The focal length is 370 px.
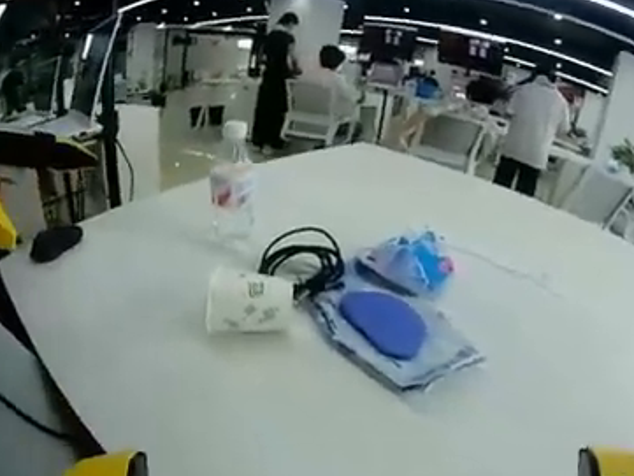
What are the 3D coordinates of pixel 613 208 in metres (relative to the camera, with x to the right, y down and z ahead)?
(1.369, -0.203, 1.335)

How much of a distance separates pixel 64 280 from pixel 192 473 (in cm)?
34.7

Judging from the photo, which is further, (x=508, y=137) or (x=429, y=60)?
(x=429, y=60)

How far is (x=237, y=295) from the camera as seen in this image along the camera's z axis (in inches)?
13.63

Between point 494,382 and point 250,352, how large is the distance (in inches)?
9.93

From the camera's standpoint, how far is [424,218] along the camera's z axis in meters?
0.71

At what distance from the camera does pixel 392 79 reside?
11.936 feet

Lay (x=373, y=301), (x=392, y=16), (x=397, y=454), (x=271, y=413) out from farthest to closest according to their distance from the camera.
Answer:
1. (x=392, y=16)
2. (x=373, y=301)
3. (x=271, y=413)
4. (x=397, y=454)

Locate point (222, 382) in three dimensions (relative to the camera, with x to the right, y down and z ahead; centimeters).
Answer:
(-8.8, 12.6, 31.0)

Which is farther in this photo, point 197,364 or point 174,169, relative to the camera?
point 174,169

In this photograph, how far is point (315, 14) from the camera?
540.6 centimetres

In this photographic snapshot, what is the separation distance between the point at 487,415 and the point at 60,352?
43.8 cm

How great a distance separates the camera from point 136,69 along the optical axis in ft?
17.50

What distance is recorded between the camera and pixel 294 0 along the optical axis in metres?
5.31

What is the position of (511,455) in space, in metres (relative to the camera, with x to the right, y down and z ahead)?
(0.166, 0.184, 0.246)

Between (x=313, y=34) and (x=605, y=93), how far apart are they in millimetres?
4705

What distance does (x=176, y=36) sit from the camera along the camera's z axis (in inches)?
211.02

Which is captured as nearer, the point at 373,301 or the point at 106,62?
the point at 373,301

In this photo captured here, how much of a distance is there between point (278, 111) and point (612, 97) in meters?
4.64

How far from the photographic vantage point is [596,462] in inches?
2.70

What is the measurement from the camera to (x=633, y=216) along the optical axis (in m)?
1.70

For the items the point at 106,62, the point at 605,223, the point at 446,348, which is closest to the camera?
the point at 446,348

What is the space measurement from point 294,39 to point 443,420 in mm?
3833
